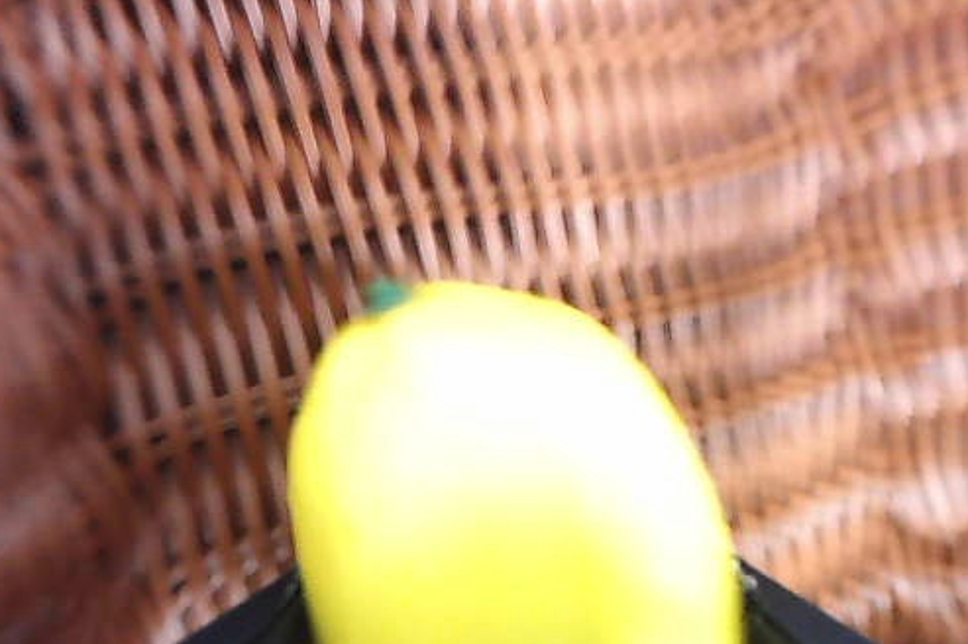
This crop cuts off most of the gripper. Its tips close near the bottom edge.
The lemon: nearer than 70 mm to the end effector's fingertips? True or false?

True

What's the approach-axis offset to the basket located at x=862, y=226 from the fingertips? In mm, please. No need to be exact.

59 mm

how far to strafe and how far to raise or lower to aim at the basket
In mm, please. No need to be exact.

Right: 61 mm, then up: 44 mm

